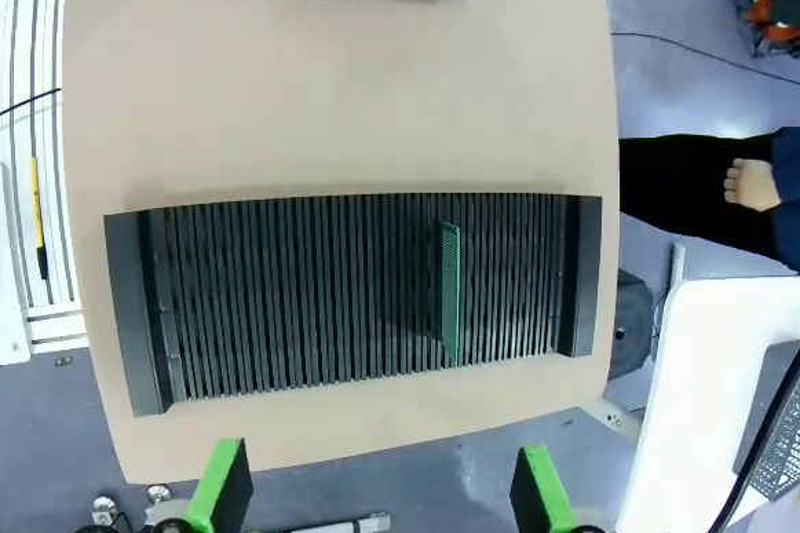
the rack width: 17.5 cm
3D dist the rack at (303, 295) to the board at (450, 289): 13.3 cm
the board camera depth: 44.1 cm
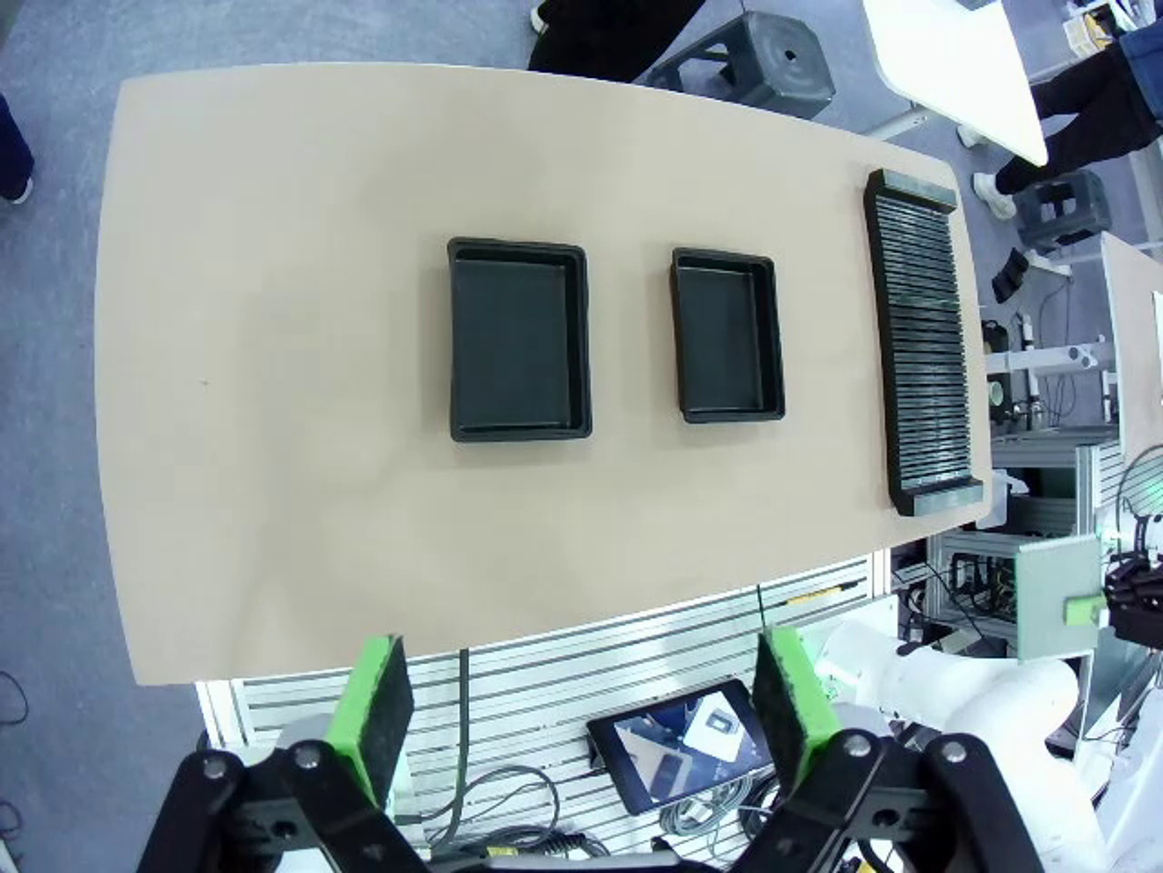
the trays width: 13.2 cm
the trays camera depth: 63.5 cm
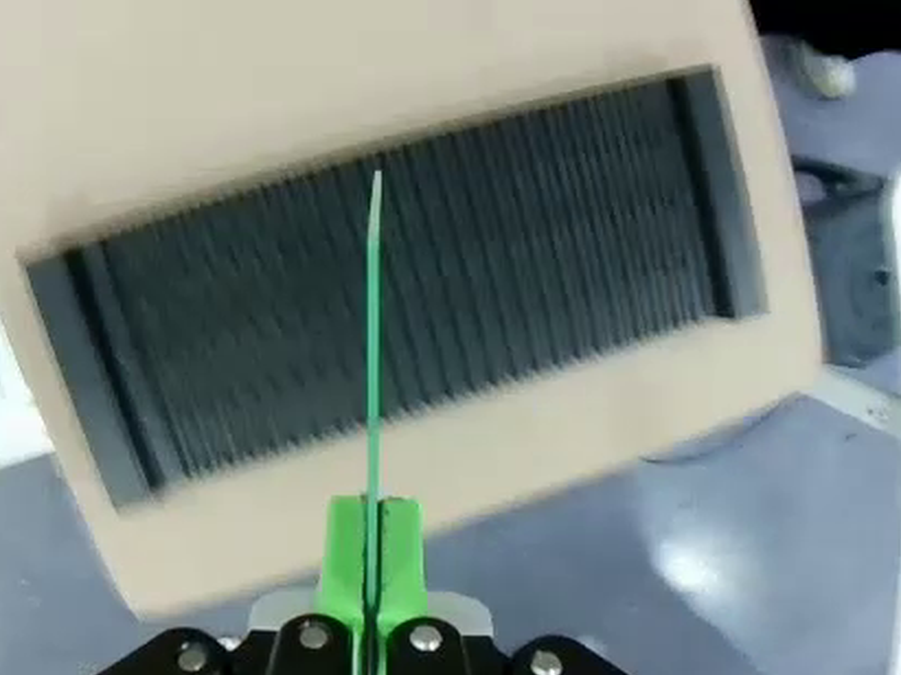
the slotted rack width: 17.4 cm
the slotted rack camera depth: 52.1 cm
